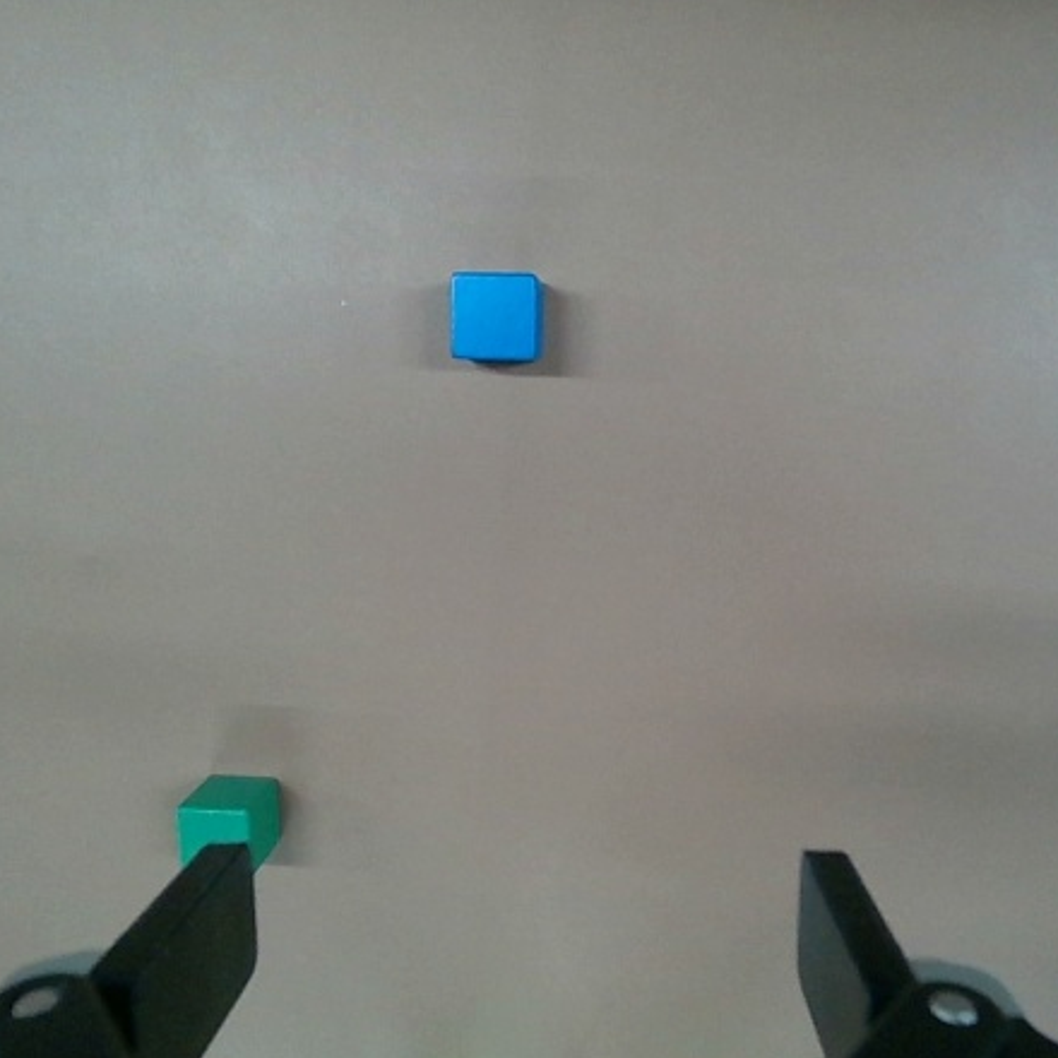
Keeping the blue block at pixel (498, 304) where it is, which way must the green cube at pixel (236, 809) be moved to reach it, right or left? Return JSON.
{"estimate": "right"}
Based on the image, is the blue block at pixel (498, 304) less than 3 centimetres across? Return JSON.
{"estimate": false}
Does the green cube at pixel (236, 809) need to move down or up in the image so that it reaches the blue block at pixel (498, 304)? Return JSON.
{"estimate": "up"}
